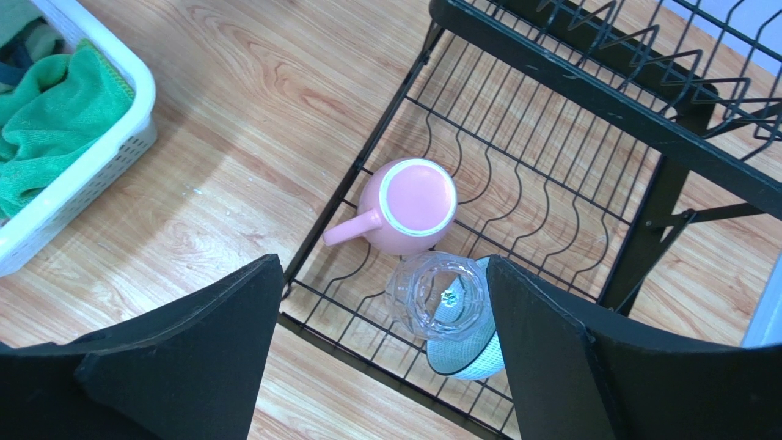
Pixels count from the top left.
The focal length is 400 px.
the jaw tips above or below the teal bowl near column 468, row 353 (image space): above
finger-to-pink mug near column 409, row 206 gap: 140 mm
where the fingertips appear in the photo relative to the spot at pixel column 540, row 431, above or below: above
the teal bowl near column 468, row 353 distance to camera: 301 mm
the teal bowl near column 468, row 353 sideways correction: 64 mm to the right
